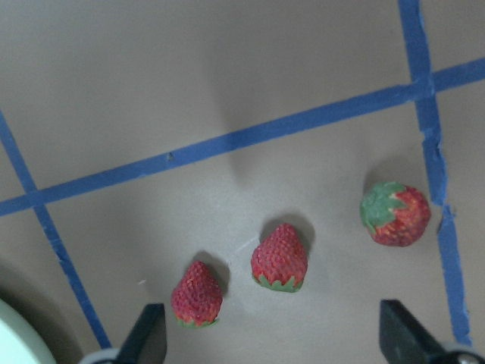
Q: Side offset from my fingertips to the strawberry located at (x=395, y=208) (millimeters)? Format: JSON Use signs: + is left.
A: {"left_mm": -58}
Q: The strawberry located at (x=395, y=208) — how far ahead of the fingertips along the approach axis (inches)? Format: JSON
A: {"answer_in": 0.3}
